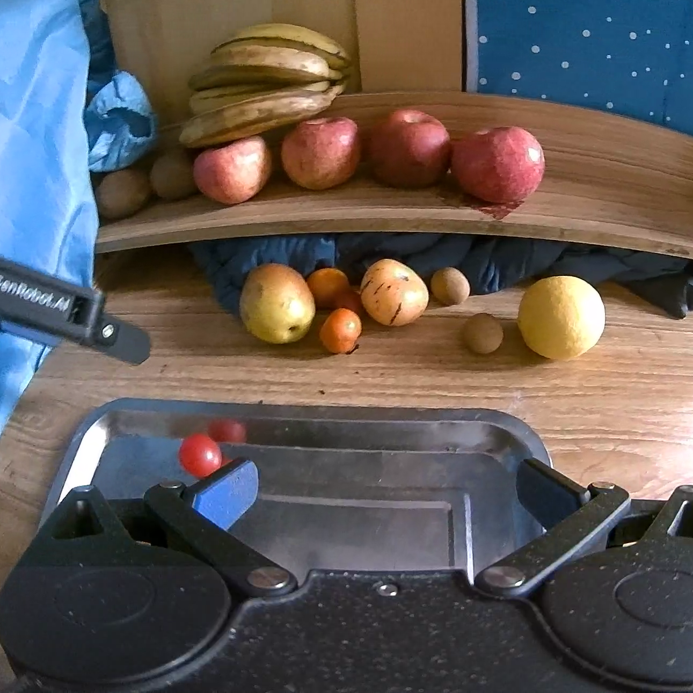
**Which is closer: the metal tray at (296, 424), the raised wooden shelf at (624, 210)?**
That would be the metal tray.

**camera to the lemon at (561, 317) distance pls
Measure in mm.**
228 mm, roughly.

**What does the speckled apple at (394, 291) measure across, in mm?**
Around 47 mm across.

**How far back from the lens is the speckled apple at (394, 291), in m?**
Estimated at 0.254 m.

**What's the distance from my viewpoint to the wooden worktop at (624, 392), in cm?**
It's roughly 23.6 cm from the lens.

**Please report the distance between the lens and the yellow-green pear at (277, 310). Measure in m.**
Maybe 0.247 m.

